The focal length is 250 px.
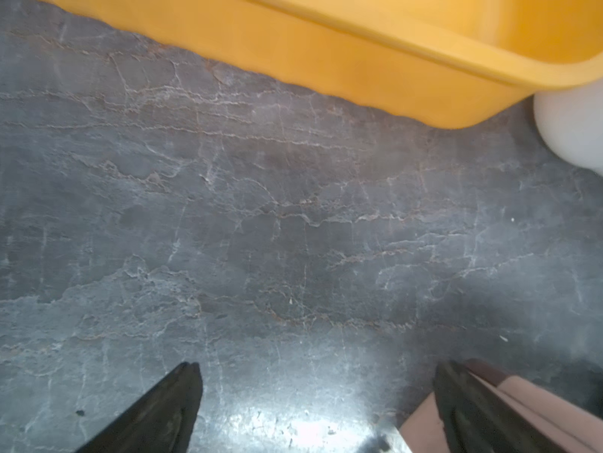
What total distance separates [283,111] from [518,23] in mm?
152

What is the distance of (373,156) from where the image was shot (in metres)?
0.155

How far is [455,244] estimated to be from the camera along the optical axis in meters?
0.155

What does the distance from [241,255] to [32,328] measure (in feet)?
0.343

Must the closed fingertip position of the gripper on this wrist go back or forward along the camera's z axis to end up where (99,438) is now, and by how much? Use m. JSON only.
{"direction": "back", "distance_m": 0.031}

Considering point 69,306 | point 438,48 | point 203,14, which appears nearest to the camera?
point 438,48

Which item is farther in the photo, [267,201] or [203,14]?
[267,201]

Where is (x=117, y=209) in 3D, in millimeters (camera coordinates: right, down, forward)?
(-97, -8, 140)

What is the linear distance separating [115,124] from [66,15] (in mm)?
63

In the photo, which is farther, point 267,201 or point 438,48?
point 267,201

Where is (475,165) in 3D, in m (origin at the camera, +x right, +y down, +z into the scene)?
(0.116, -0.038, 0.161)

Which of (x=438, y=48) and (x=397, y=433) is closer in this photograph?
(x=438, y=48)

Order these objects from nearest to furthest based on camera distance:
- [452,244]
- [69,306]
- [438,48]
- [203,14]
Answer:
1. [438,48]
2. [203,14]
3. [69,306]
4. [452,244]

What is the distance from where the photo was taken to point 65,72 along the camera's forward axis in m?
0.144

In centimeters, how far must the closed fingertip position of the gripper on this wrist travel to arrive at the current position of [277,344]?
5.0

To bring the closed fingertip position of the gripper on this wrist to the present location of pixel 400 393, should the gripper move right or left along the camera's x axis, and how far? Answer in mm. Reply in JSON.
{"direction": "right", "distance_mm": 52}

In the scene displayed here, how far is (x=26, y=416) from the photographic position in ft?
0.420

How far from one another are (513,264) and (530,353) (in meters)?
0.054

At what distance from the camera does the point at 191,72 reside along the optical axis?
0.150 m

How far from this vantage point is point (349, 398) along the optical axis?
141 mm

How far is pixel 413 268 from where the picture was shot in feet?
0.495

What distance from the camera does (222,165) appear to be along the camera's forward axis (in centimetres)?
14.7

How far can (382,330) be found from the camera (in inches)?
5.74

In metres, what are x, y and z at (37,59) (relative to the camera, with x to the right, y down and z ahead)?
(-0.140, -0.084, 0.144)

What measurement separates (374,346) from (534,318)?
11.0 cm

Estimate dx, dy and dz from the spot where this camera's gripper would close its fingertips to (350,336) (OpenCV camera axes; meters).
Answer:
(0.023, 0.008, 0.049)

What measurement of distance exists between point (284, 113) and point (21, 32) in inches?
5.62
